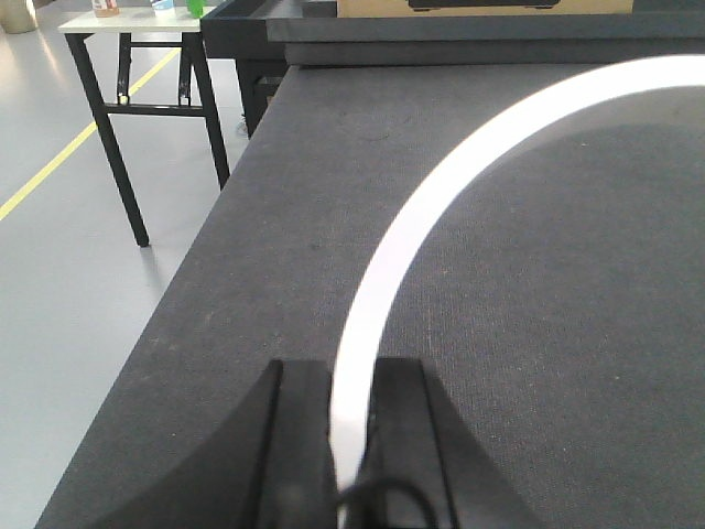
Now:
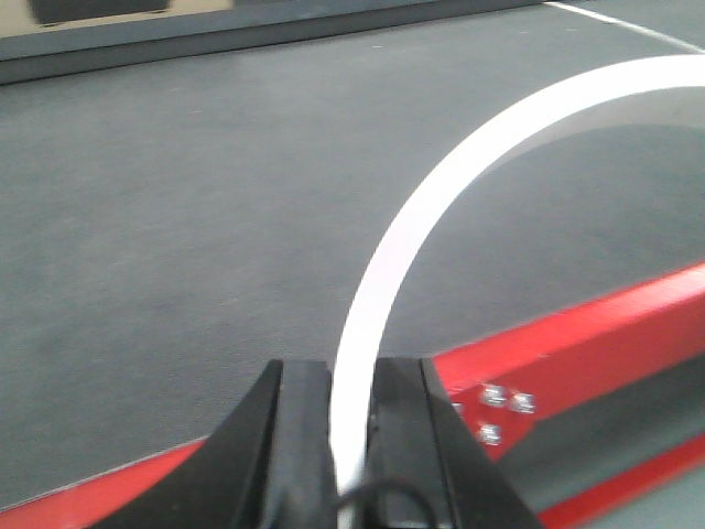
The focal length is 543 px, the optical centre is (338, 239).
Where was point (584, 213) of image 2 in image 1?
[680, 257]
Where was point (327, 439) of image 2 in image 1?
moved
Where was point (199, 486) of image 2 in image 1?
on the gripper
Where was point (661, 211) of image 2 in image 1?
out of view
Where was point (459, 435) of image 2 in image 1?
on the gripper
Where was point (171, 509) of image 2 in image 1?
on the gripper
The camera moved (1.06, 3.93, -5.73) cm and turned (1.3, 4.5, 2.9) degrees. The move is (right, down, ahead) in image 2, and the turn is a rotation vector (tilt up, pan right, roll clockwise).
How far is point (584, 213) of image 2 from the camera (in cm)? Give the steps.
In image 1: (680, 257)
Lens distortion: small
Corrected for the turn = (680, 257) rotated by (-1.3, -4.5, -2.9) degrees = (624, 253)
Disparity in x = 624 - 584 = 40 px
Pixels from centre = 624 - 338 = 286 px
Depth = (focal length · move right - pixels from centre · move ahead) / disparity = (543 · 1.06 - 286 · (-5.73)) / 40 = (575.58 - (-1638.78)) / 40 = 2214.36 / 40 = 55.4 cm
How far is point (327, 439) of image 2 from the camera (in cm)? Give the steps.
In image 1: it moved, so can't triangulate
Depth by eye ≈ 9.5 cm
